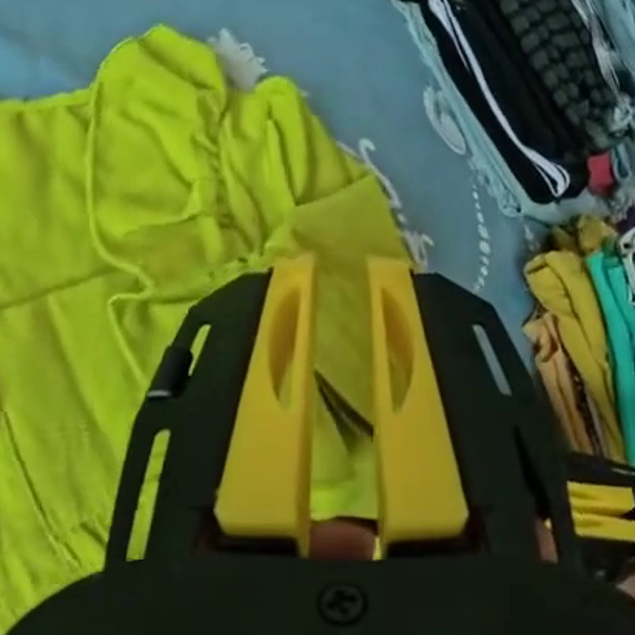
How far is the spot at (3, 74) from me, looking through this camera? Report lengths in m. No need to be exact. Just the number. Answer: 0.18
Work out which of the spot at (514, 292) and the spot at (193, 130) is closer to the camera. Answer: spot at (193, 130)
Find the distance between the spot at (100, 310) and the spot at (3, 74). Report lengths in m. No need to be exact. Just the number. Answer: 0.15
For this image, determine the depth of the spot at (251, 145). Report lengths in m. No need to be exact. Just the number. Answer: 0.25
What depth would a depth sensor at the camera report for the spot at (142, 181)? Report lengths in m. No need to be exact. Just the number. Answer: 0.22
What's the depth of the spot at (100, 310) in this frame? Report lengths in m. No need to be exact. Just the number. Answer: 0.19
